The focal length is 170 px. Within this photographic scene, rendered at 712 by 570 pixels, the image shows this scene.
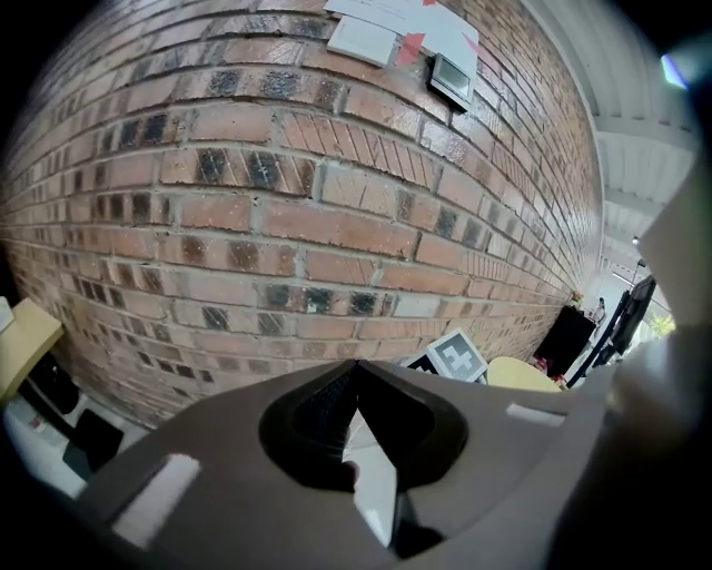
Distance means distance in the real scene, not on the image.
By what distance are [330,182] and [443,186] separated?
7.41 inches

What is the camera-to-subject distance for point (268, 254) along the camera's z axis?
0.223m

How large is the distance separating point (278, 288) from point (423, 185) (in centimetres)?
28.3

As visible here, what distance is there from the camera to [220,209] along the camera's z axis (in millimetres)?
178

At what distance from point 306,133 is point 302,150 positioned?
25 millimetres

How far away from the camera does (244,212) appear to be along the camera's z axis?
7.46 inches

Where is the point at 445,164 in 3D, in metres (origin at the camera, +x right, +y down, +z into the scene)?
(0.148, -0.200, 0.228)

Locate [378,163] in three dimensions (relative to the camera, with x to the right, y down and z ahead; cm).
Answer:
(3.1, -17.0, 20.7)

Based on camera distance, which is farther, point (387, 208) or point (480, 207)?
point (480, 207)

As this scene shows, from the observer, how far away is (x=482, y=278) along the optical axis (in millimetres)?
375

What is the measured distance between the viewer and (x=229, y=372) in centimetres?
29.5

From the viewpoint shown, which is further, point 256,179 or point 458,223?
point 458,223

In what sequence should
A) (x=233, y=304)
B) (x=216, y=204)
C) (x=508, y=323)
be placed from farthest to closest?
(x=508, y=323) → (x=233, y=304) → (x=216, y=204)

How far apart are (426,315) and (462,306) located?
4.66 inches

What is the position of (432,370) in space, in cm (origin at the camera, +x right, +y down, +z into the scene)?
(8.5, 9.8, 16.7)

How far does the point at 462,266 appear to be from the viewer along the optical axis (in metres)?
0.334

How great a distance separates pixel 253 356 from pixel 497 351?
100.6 cm

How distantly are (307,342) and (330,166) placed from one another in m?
0.300

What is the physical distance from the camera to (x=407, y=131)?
0.634 ft

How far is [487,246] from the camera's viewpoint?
0.332 metres

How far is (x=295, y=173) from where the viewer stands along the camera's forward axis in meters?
0.187

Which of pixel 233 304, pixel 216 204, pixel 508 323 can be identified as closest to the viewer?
pixel 216 204

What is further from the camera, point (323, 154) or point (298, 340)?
point (298, 340)
